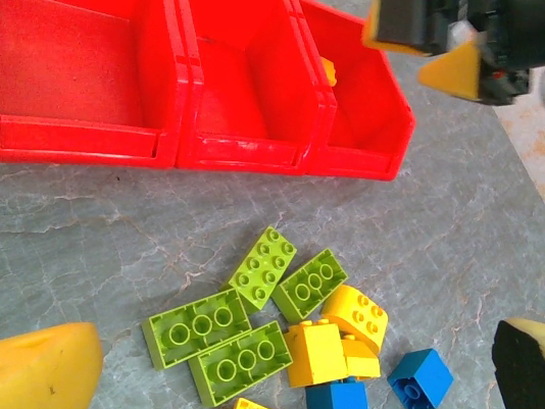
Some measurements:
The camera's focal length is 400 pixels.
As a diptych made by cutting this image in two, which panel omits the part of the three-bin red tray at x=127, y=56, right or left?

Right.

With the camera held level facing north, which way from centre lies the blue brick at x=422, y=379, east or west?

East.

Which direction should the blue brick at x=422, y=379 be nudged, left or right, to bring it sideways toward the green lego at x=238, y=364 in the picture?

Left.

